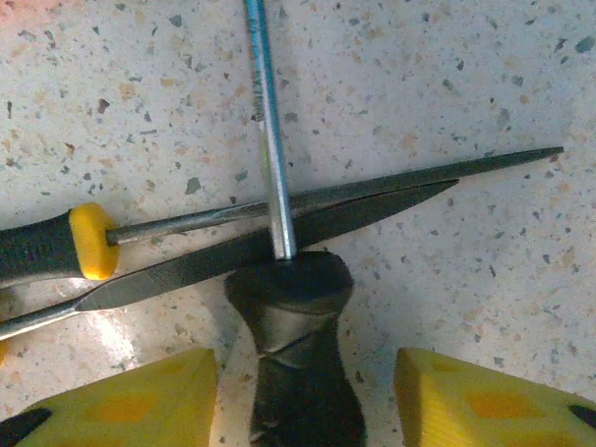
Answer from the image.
Input: How far into the scene is the tapered file @ column 181, row 266, counting from the camera (centimeters)? Answer in a sentence.
Output: The tapered file @ column 181, row 266 is at a depth of 9.1 cm.
Input: Distance of point column 312, row 208 relative to the tapered file @ column 181, row 266 (centimeters)? Answer in a sentence.
Output: A string stretched from the tapered file @ column 181, row 266 to point column 312, row 208 would measure 3.4 cm.
Input: Checking: how far is point column 259, row 59 from my camera right now (centimeters)? Answer in a sentence.
Output: The picture puts point column 259, row 59 at a depth of 8.9 cm.
Input: what is distance of point column 208, row 424 to the camera
(in centimeters) Tell me briefly.
Output: The depth at point column 208, row 424 is 8.6 cm.
Input: Estimate depth: point column 312, row 208. (in centimeters) Answer in a sentence.
Output: Point column 312, row 208 lies at roughly 9.4 cm from the camera.
Input: how far is it point column 523, row 139 to point column 208, row 424
(in centimeters) Answer in a sentence.
Output: The vector from point column 523, row 139 to point column 208, row 424 has a length of 10.3 cm.
Input: From where this photo was taken, how far away is point column 581, row 289 (centimeters)? Answer in a sentence.
Output: Point column 581, row 289 appears at a camera distance of 10.0 cm.
Input: Can you estimate how far point column 354, row 54 is from point column 581, row 289 (centimeters)? Answer in a sentence.
Output: A straight line from point column 581, row 289 to point column 354, row 54 would be 8.5 cm long.
